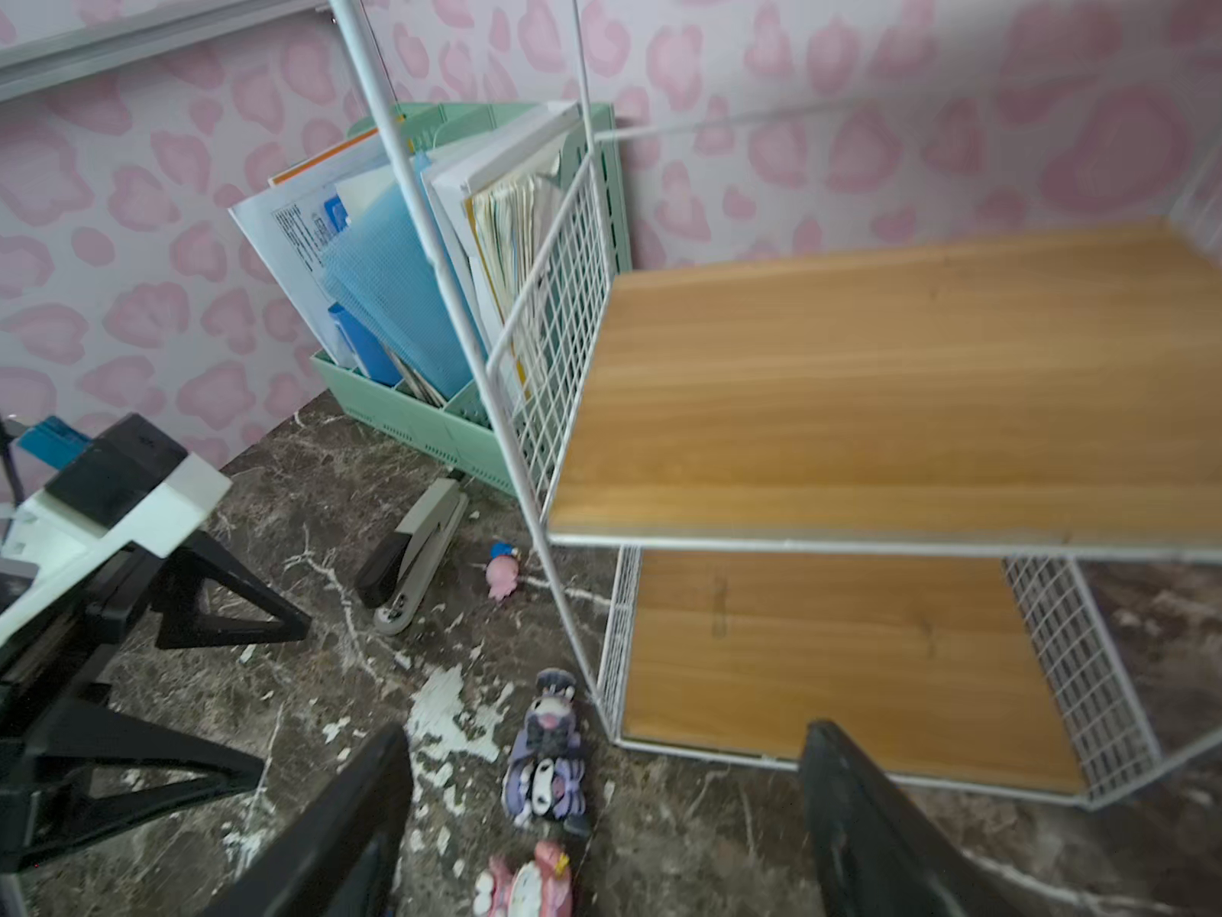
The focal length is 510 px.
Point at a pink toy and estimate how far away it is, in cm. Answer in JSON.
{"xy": [550, 886], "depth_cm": 30.2}
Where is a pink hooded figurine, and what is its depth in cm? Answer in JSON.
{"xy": [504, 558], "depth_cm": 47.7}
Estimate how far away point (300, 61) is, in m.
0.635
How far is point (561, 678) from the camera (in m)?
0.395
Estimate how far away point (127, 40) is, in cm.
49.7
